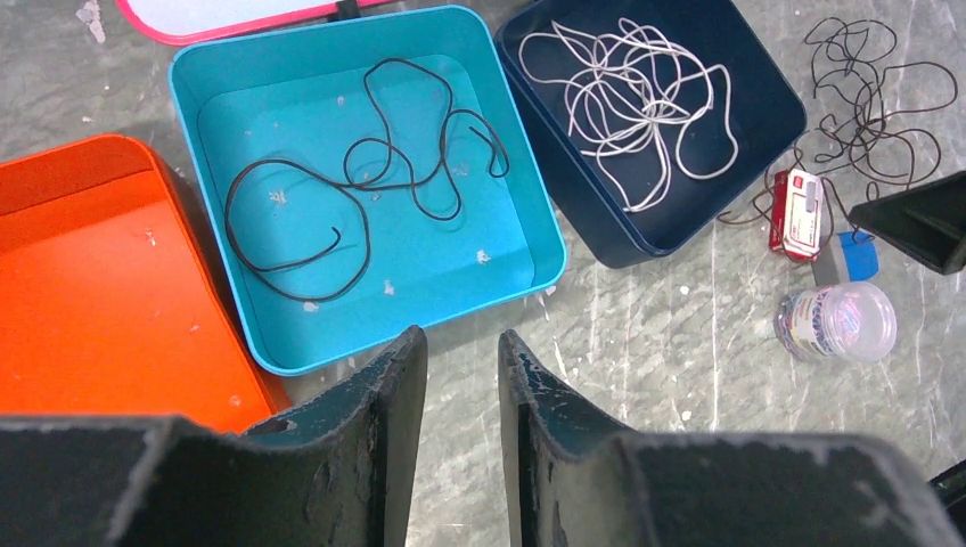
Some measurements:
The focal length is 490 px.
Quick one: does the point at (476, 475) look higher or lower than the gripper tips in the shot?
lower

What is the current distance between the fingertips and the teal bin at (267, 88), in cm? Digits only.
25.6

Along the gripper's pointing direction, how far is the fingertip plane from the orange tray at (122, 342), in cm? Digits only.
6.4

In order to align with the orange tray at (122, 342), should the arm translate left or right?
left

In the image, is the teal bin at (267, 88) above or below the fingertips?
above

